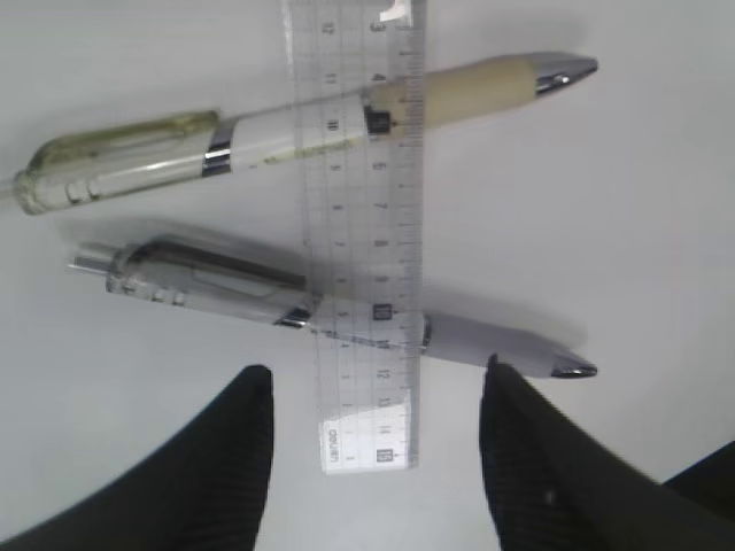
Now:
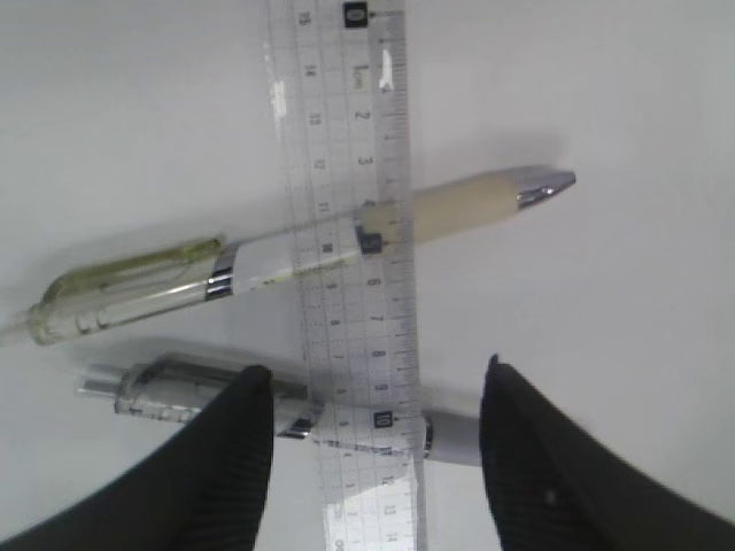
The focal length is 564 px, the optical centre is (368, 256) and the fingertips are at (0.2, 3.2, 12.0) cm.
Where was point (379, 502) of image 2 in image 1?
[374, 394]
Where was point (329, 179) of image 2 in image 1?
[337, 47]
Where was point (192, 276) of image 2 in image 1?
[188, 149]
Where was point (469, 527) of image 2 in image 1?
[460, 424]
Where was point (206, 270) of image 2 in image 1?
[202, 143]
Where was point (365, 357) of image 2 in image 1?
[367, 246]
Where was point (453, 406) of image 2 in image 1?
[453, 304]
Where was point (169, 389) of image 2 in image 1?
[163, 271]
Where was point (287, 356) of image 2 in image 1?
[286, 240]
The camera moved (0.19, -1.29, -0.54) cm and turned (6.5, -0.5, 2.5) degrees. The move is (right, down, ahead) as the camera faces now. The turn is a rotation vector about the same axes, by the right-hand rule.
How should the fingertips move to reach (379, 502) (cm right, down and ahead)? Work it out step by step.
Match in image 1: (374, 394)
Lens distortion: small
Corrected for the turn = (374, 394) rotated by (-6.5, 0.5, -2.5) degrees = (387, 464)
Shift in y = 464 - 502 = -38 px
Pixels from centre = 464 - 256 = 208 px
Depth = (focal length × move down - pixels from centre × move ahead) / shift = (564 × (-1.29) - 208 × (-0.54)) / (-38) = (-727.56 - (-112.32)) / (-38) = -615.24 / (-38) = 16.2 cm
Right of the camera = (x - centre x) × depth / focal length = (379 - 368) × 16.2 / 564 = 0.3 cm
Down from the camera = (y - centre y) × depth / focal length = (502 - 256) × 16.2 / 564 = 7.1 cm
Offset = (right, down, depth) - fingertips = (0.3, 7.1, 16.2) - (0.2, 3.2, 12.0) = (0.1, 3.9, 4.2) cm
Between the fingers? no
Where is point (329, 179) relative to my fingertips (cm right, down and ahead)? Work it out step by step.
Match in image 1: (337, 47)
Lens distortion: small
Corrected for the turn = (337, 47) rotated by (-6.5, 0.5, -2.5) degrees = (336, 119)
Shift in y = 119 - 179 = -60 px
Pixels from centre = 119 - 256 = -137 px
Depth = (focal length × move down - pixels from centre × move ahead) / shift = (564 × (-1.29) - (-137) × (-0.54)) / (-60) = (-727.56 - 73.98) / (-60) = -801.54 / (-60) = 13.4 cm
Right of the camera = (x - centre x) × depth / focal length = (329 - 368) × 13.4 / 564 = -0.9 cm
Down from the camera = (y - centre y) × depth / focal length = (179 - 256) × 13.4 / 564 = -1.8 cm
Offset = (right, down, depth) - fingertips = (-0.9, -1.8, 13.4) - (0.2, 3.2, 12.0) = (-1.1, -5.0, 1.4) cm
Between the fingers? no
